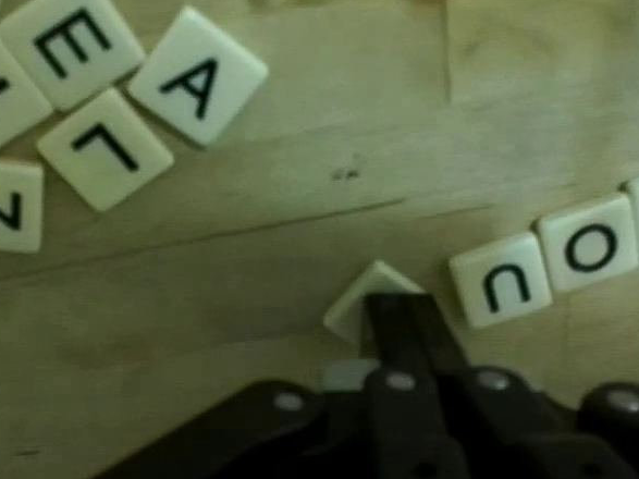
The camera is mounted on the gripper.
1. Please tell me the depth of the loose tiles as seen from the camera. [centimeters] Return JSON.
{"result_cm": 15.0}
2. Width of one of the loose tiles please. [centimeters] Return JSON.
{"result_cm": 1.9}
